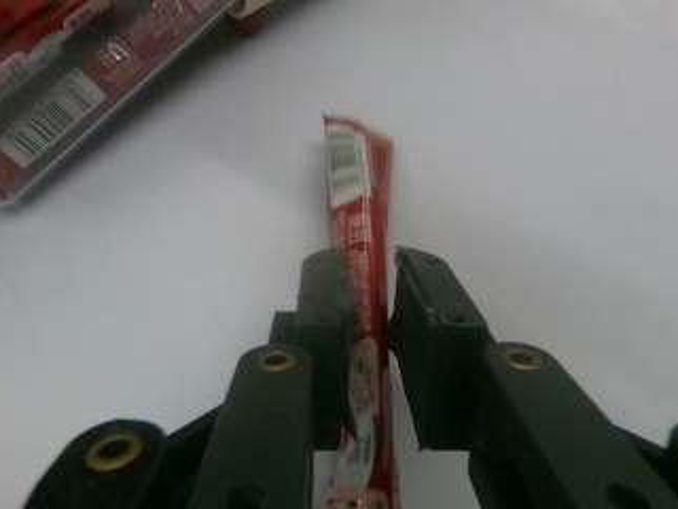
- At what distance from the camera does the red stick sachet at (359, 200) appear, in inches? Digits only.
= 4.3
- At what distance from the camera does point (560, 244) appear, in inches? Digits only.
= 5.8
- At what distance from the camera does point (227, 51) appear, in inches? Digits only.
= 7.6
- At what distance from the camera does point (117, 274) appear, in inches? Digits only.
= 5.2
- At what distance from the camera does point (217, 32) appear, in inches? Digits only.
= 7.8
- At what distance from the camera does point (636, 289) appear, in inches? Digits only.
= 5.6
